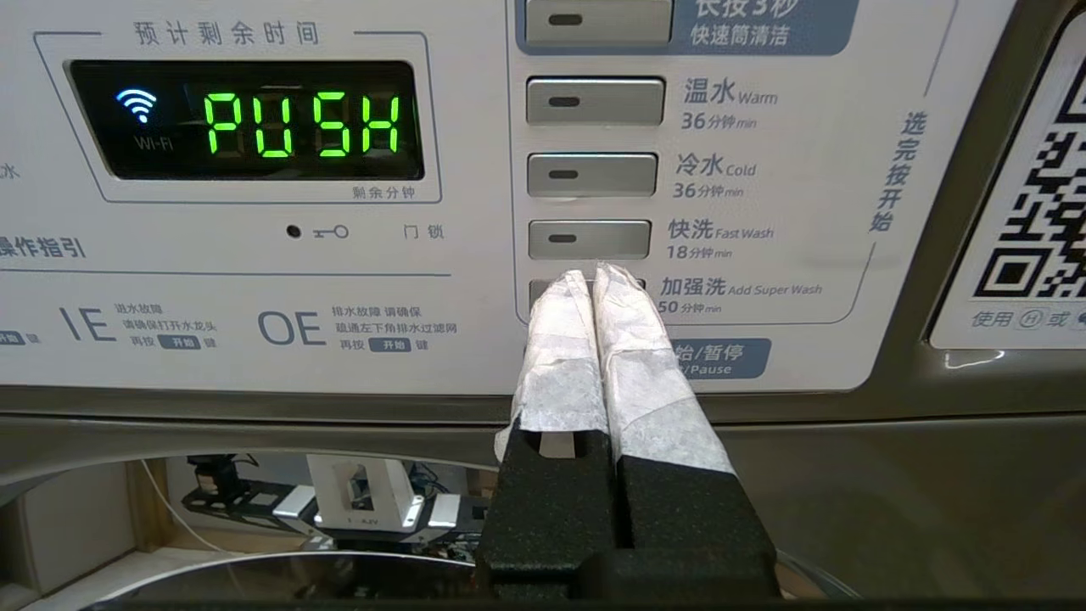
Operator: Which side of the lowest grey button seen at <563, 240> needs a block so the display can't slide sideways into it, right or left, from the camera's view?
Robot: left
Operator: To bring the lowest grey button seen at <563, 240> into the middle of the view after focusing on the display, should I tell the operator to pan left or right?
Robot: right
